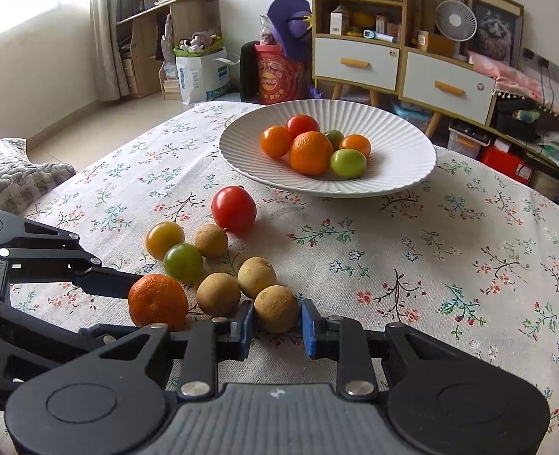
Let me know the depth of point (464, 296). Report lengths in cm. Maybe 16.1cm.
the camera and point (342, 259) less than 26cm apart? Yes.
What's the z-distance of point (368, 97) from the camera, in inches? Looks like 41.8in.
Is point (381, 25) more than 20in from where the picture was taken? Yes.
